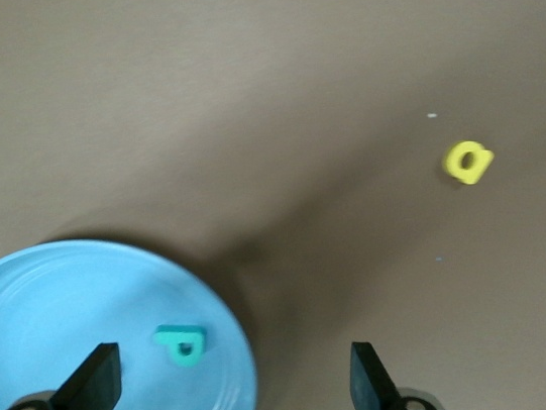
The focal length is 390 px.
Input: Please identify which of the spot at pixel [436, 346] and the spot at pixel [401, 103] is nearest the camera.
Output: the spot at pixel [401, 103]
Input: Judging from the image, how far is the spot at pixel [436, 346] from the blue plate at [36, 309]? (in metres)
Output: 0.272 metres
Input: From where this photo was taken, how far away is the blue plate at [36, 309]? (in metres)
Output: 0.243 metres
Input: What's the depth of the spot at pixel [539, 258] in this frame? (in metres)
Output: 0.274 metres
